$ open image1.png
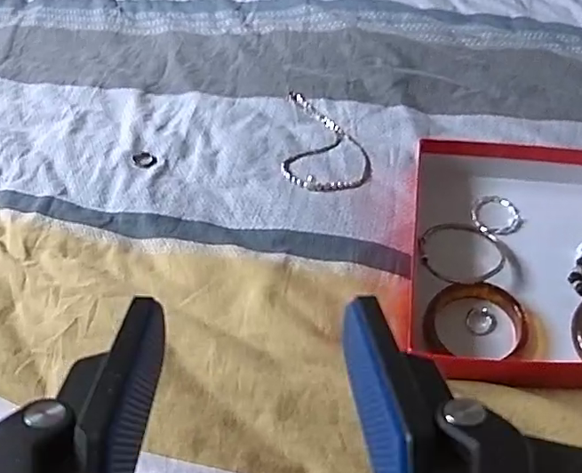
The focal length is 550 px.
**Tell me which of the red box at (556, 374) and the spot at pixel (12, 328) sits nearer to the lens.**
The red box at (556, 374)

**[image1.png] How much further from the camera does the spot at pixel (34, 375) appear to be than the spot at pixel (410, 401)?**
About 26.5 cm

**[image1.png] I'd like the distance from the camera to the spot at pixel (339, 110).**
About 53.7 cm

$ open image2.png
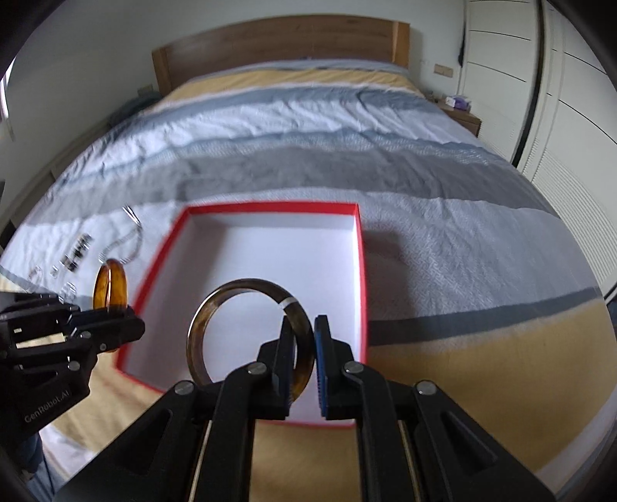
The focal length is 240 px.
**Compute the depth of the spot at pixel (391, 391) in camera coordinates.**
About 6.6 cm

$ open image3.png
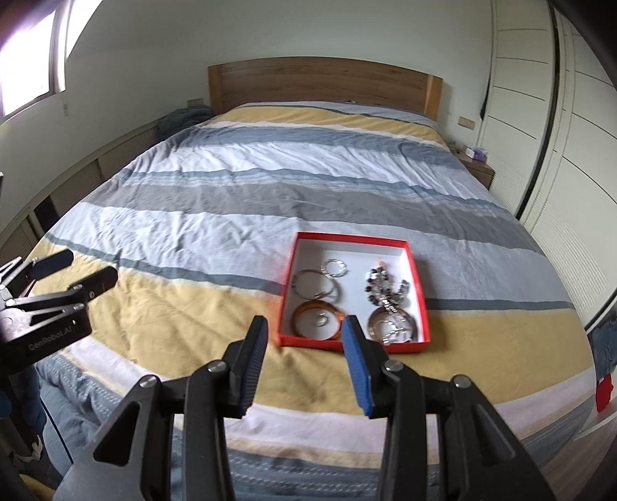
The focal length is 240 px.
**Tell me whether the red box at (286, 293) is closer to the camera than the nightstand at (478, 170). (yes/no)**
Yes

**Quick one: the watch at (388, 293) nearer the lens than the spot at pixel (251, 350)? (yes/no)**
No

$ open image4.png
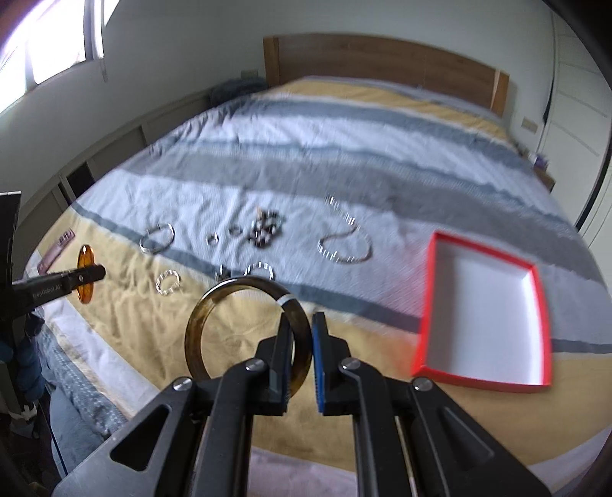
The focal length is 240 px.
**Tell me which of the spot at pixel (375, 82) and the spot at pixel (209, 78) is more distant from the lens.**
The spot at pixel (209, 78)

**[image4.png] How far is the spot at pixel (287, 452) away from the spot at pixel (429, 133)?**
About 102.6 cm

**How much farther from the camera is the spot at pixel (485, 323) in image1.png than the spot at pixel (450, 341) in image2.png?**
19.3 cm

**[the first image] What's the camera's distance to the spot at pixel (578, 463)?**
About 7.3 cm

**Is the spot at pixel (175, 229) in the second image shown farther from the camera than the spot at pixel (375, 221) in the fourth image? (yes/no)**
No

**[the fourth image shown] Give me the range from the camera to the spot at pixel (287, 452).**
About 16.4 cm

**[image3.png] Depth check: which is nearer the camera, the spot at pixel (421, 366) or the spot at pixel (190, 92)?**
The spot at pixel (421, 366)

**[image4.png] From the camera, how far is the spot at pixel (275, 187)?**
About 45.0 cm

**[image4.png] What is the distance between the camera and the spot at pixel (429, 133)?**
About 73.8 cm

